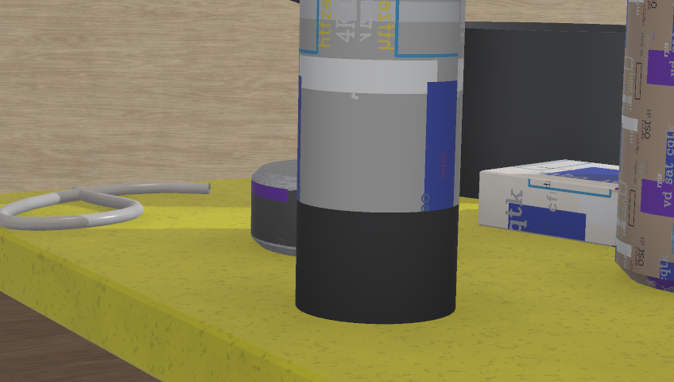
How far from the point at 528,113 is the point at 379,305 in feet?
1.01

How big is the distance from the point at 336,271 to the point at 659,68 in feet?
0.51

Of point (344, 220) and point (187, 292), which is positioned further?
point (187, 292)

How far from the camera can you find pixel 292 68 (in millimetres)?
3902

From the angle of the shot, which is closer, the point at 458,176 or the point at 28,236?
the point at 458,176

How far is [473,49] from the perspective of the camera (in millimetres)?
807

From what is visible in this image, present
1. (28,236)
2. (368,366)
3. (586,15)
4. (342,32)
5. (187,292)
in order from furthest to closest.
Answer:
(586,15)
(28,236)
(187,292)
(342,32)
(368,366)

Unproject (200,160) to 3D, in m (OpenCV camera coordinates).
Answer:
(-0.369, -0.083, 3.941)

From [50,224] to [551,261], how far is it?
0.771 feet

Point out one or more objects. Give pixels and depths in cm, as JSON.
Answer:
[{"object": "box", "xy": [552, 200], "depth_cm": 69.7}]

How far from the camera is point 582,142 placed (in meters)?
0.80

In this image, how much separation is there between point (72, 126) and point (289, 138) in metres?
0.59

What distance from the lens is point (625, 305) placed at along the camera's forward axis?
553mm

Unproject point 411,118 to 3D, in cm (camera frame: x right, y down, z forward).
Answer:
(2.6, -2.5, 50.7)

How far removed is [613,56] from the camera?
2.596ft

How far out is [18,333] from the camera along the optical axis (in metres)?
3.35

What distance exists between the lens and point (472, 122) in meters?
0.81

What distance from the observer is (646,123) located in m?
0.58
